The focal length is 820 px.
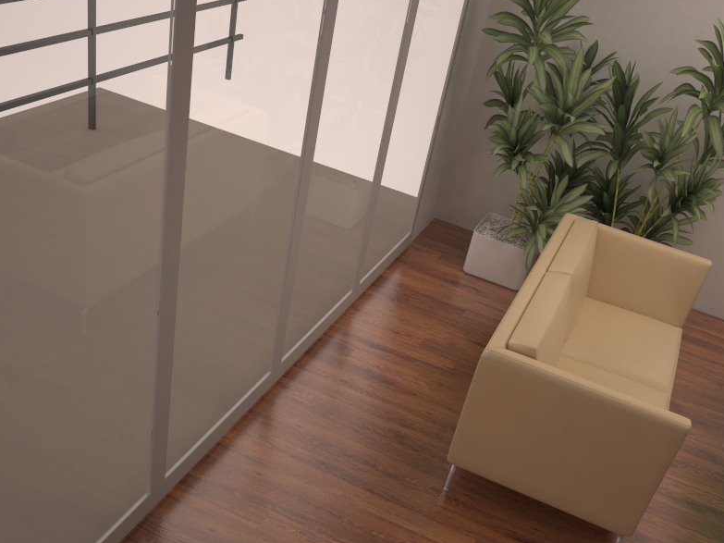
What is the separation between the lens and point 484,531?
354 cm

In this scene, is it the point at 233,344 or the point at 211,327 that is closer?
the point at 211,327

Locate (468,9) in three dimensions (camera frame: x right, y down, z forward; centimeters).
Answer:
(65, -160, 519)

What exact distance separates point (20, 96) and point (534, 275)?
2.72 m

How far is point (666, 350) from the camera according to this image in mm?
4383

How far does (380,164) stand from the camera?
15.0 feet

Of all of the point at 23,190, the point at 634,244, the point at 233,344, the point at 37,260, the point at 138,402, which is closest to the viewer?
the point at 23,190

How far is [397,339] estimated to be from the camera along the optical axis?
478cm

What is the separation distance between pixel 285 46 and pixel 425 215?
315 centimetres

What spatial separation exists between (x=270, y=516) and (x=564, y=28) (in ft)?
10.6

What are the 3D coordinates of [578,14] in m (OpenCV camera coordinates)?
(1.40, -1.65, 5.45)

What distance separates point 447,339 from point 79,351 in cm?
281

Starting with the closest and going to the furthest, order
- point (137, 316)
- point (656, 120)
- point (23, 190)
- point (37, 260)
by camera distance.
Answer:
point (23, 190), point (37, 260), point (137, 316), point (656, 120)

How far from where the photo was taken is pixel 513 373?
11.0 feet

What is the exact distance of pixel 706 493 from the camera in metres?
4.06

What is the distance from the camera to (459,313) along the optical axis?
5.18 m

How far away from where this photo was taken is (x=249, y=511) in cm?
339

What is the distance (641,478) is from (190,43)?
2384mm

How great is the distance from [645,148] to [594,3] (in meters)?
1.18

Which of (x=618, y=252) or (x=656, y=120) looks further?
(x=656, y=120)

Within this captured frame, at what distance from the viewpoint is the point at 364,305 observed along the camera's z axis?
505cm

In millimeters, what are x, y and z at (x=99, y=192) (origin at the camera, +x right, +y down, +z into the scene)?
(-722, -214, 2275)
